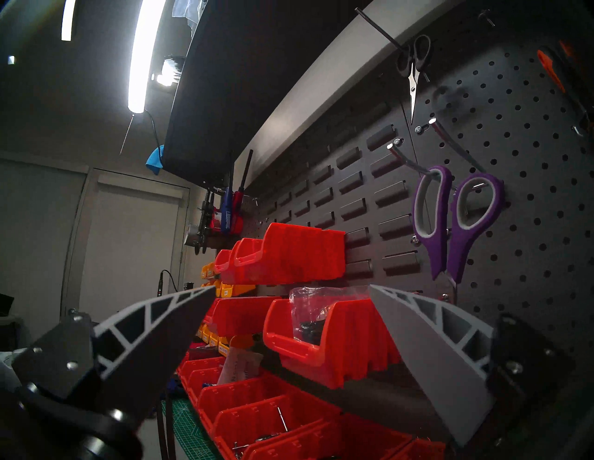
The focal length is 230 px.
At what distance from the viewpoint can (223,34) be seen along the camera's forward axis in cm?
46.4

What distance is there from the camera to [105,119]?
214.4cm

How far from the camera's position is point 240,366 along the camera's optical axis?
45.7 centimetres

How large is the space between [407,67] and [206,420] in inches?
23.74

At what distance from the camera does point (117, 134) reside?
7.433 feet

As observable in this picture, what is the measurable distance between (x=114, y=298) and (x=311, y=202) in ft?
7.758

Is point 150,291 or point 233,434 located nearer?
point 233,434

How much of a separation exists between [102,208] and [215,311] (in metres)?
2.430

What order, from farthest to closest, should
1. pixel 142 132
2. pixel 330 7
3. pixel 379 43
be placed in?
1. pixel 142 132
2. pixel 379 43
3. pixel 330 7

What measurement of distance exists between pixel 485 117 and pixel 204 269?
939 mm

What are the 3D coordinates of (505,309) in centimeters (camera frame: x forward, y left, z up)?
(18.4, -20.9, -8.1)

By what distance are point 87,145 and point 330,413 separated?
3.105 m

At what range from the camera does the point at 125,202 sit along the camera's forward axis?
2.186 m

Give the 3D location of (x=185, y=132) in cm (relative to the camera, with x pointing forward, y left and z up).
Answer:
(79.0, 39.5, 35.3)

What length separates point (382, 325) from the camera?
213 millimetres

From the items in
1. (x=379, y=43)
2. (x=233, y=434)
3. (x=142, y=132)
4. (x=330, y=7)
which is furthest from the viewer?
(x=142, y=132)

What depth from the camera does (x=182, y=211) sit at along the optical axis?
2520mm

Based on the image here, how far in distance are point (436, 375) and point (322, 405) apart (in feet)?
1.103

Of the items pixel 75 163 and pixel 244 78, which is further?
pixel 75 163

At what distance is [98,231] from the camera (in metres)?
1.968

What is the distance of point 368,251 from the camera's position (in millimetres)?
342

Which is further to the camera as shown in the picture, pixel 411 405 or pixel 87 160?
pixel 87 160

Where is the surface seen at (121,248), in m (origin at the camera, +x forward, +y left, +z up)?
(2.064, 1.709, -0.206)
